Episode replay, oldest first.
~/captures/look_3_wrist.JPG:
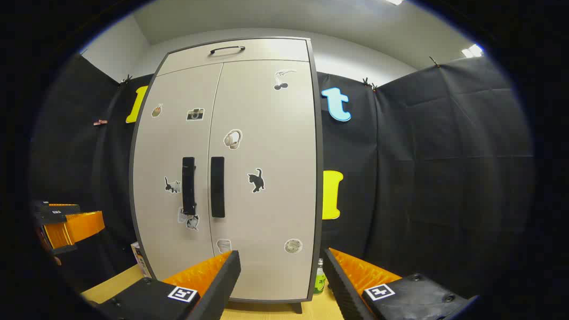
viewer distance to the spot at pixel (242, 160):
15 in.
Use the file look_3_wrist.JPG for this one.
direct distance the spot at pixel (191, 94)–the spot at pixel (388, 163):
43 in.
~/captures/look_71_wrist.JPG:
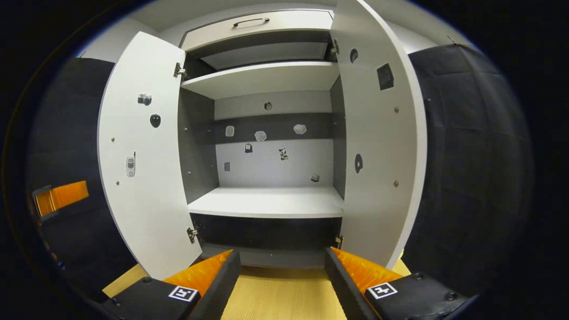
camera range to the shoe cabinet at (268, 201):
20 in.
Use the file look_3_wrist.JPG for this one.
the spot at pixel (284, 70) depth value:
16 in.
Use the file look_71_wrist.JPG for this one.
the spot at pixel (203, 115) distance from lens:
23 in.
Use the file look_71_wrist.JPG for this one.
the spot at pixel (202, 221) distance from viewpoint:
21 in.
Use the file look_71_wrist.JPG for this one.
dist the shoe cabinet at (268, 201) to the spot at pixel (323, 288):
15 in.
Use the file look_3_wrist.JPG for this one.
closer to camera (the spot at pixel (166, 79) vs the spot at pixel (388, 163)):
The spot at pixel (166, 79).
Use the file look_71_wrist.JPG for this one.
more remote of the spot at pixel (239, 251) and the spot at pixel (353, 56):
The spot at pixel (239, 251).
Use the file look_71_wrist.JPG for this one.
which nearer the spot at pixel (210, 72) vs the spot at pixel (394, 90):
The spot at pixel (394, 90).
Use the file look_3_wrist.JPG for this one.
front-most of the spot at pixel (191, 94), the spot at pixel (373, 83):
The spot at pixel (191, 94).
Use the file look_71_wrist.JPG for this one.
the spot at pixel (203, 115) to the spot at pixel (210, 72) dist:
9 in.
